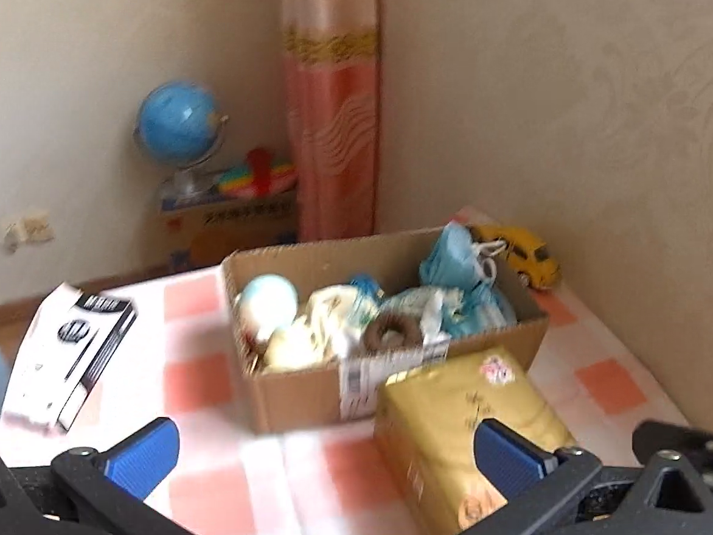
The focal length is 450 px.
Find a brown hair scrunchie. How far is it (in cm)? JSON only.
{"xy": [387, 321], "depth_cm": 32.9}
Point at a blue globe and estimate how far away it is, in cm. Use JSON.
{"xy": [178, 126], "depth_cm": 91.1}
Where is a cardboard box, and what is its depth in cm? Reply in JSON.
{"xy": [286, 401], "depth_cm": 28.8}
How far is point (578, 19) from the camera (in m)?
0.322
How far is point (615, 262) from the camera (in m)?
0.374
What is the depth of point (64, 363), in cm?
34.6
